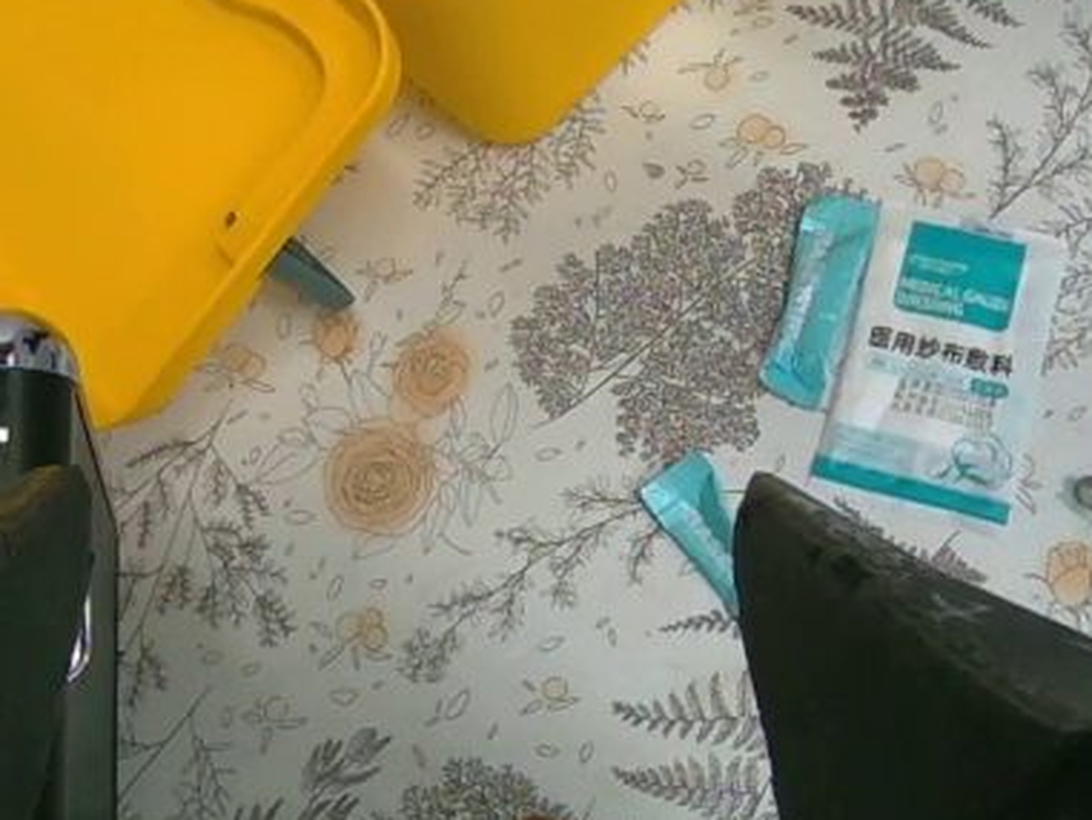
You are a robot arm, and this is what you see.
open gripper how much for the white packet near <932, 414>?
5.8 centimetres.
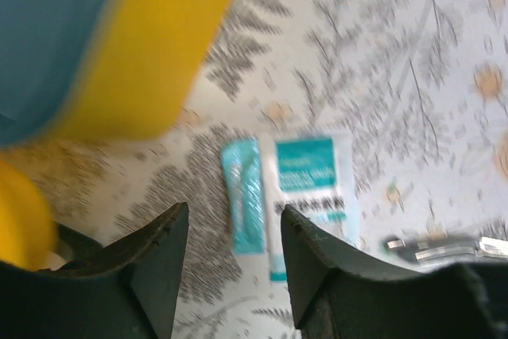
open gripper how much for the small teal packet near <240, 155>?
2.1 centimetres.
